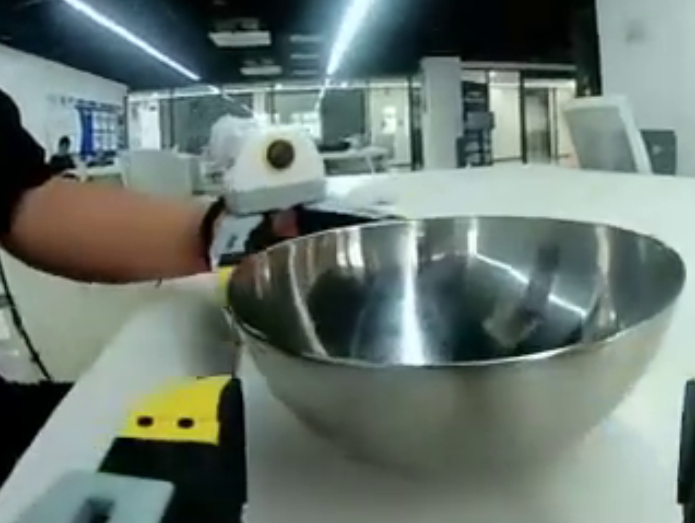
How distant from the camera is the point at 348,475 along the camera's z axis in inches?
7.63

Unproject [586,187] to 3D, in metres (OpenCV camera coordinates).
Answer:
(0.570, -0.167, 0.988)

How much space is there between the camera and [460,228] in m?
0.258

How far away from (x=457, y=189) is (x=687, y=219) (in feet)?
2.081

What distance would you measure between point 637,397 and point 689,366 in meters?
0.048

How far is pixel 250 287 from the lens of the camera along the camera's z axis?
20.5 centimetres

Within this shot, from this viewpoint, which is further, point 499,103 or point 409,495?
point 499,103

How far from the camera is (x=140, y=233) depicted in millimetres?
383

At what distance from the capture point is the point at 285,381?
0.442 feet

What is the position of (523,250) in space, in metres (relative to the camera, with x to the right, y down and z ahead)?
(0.093, -0.004, 0.233)

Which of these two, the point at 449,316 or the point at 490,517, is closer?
the point at 490,517

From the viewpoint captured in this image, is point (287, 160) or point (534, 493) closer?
point (534, 493)

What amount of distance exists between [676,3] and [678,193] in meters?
2.356

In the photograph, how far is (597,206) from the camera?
744 millimetres

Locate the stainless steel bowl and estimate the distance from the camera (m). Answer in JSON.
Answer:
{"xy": [453, 329], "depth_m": 0.234}

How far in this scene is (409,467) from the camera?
0.134m

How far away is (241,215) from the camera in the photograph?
33.7cm

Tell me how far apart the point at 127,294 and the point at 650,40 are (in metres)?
3.289
